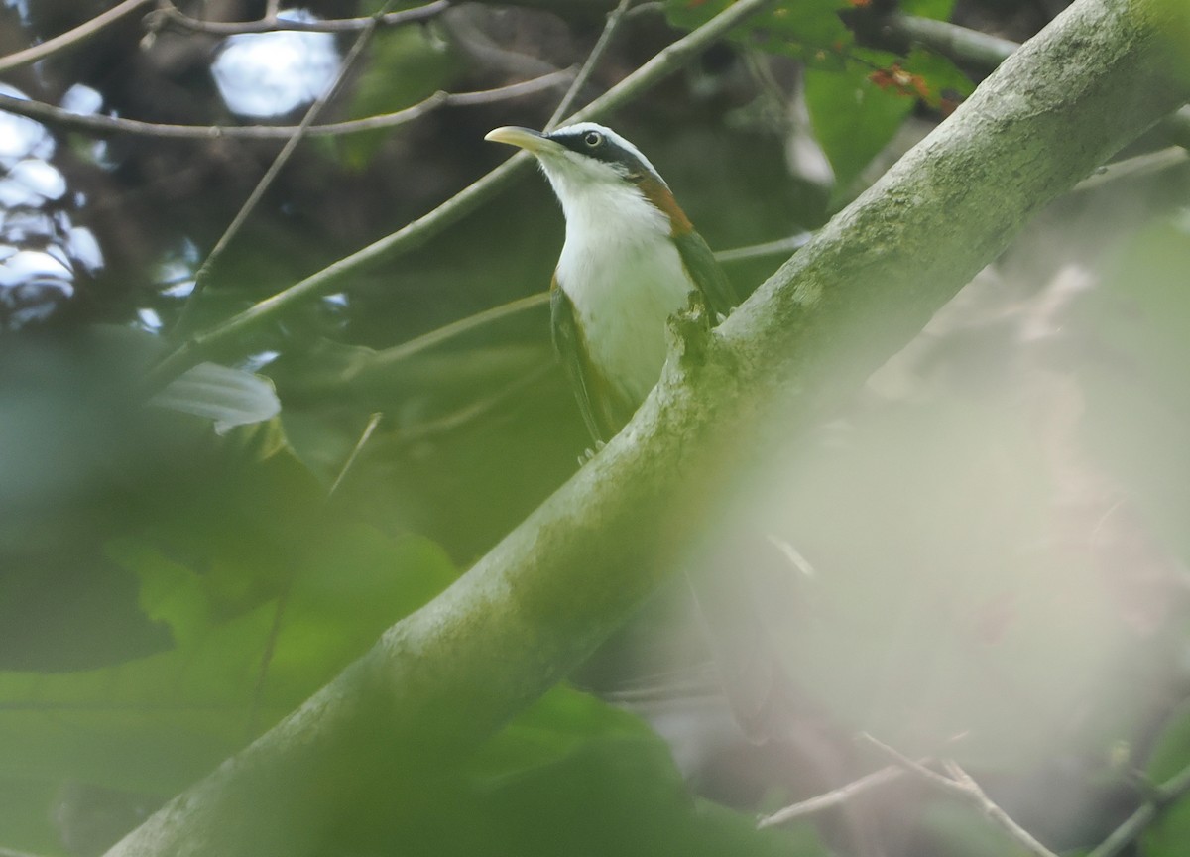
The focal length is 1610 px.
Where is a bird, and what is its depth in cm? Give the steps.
Location: (627, 331)
Endpoints: (575, 126), (756, 731)
Size in pixels = √((756 − 575)² + (731 − 126)²) = 631 px
Real size ≈ 20.0 cm
Depth = focal length × real size / size in pixels = 1610 × 20.0 / 631 = 51.0 cm
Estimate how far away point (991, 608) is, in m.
0.413
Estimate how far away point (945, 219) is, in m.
0.357
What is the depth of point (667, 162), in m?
0.550
